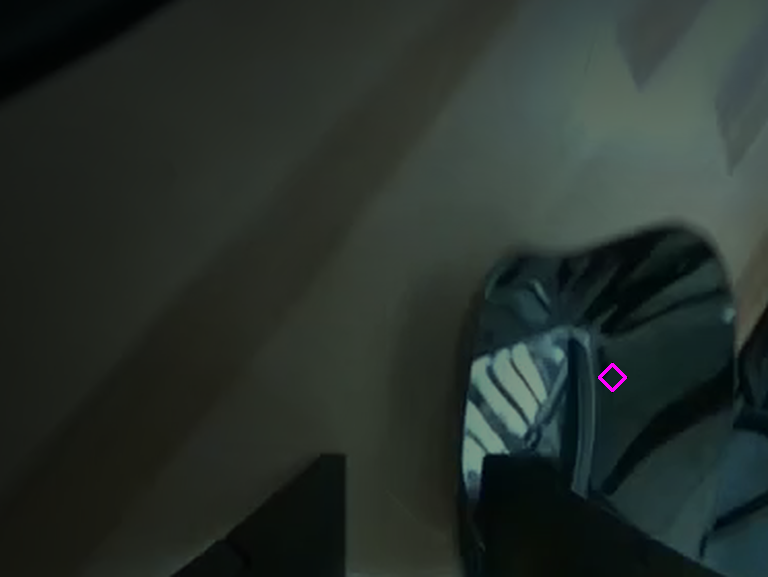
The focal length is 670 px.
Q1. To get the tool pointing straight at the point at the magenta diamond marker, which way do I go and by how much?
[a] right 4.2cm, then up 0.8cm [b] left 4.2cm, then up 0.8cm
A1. a

